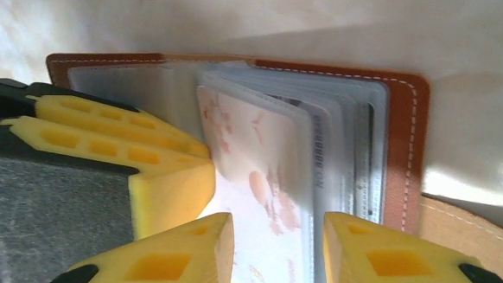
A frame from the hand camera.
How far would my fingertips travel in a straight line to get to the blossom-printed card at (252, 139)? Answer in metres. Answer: 0.03 meters
